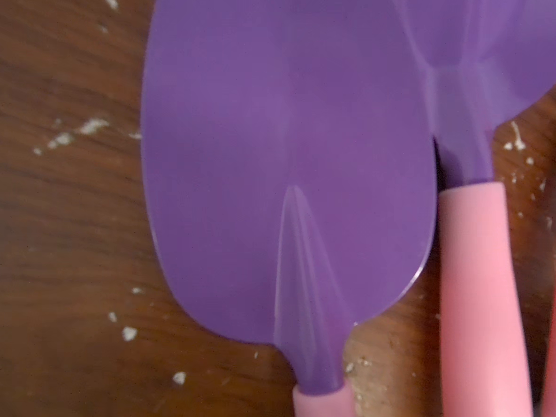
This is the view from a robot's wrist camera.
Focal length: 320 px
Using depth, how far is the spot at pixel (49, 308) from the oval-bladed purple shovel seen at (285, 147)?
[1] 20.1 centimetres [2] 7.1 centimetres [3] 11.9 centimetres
2
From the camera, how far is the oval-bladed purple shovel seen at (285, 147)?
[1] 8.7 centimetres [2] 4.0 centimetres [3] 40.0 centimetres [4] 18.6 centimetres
1
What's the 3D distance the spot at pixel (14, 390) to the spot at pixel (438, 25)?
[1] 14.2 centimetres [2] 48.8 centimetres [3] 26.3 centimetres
1
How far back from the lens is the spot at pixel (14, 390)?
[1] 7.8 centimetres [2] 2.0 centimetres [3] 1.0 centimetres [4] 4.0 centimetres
1
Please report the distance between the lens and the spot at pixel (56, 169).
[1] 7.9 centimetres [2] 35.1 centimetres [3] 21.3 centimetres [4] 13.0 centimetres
1
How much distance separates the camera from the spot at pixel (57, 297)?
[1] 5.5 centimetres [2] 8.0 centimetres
2
